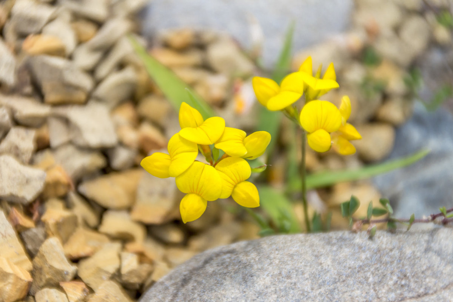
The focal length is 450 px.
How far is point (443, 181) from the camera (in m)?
0.171
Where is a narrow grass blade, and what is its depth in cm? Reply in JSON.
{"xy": [171, 83], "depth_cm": 15.9}
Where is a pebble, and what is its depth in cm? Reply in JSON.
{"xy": [60, 80], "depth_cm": 15.3}
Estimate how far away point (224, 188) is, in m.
0.106
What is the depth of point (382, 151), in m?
0.197
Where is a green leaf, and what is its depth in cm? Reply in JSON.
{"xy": [355, 172], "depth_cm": 16.9}
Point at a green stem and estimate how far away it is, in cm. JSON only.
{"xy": [304, 181], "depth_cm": 12.6}
